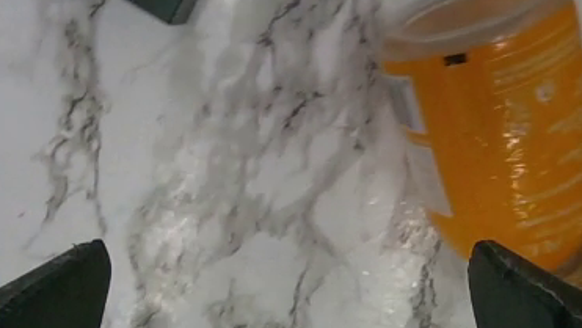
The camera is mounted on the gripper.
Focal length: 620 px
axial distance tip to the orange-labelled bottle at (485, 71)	2 in
